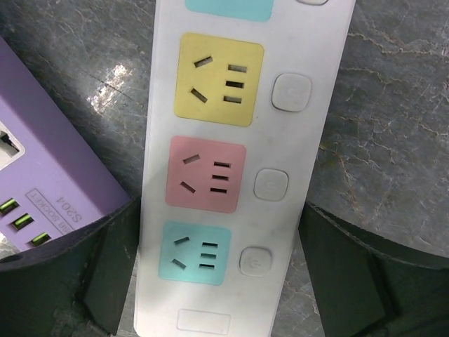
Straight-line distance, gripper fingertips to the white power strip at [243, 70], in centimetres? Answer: 7 cm.
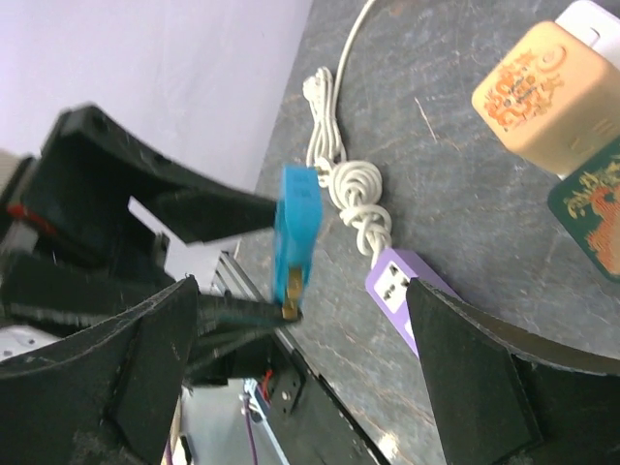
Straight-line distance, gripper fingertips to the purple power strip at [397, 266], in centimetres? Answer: 20 cm.
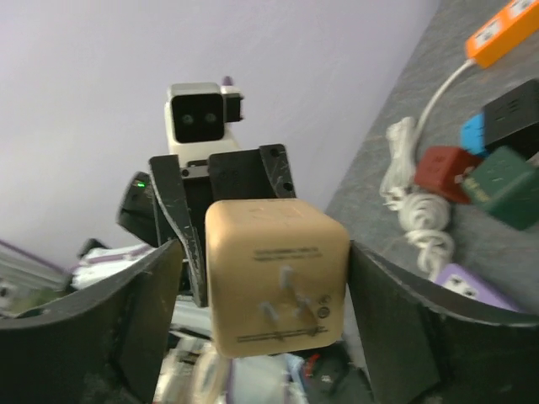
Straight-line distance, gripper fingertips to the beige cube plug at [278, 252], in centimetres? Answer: 2 cm.
